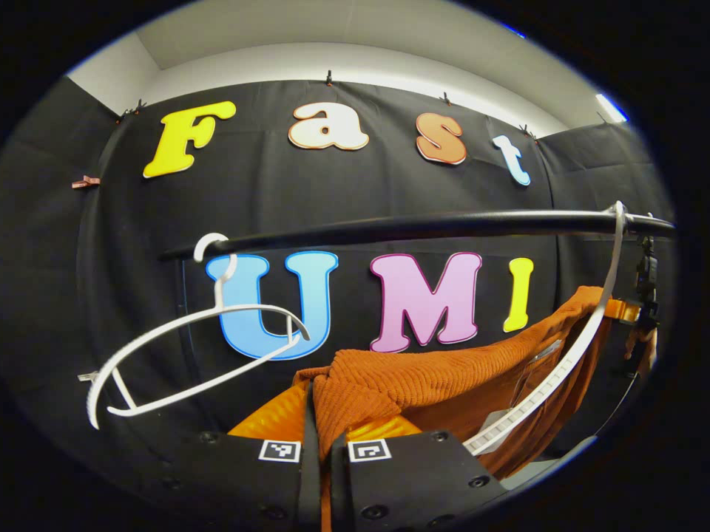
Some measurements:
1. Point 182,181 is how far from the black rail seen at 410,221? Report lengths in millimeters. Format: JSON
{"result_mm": 647}
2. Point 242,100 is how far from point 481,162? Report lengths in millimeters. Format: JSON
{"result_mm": 832}
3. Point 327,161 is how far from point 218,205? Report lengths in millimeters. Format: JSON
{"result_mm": 312}
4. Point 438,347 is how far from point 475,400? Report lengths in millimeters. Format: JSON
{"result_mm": 527}
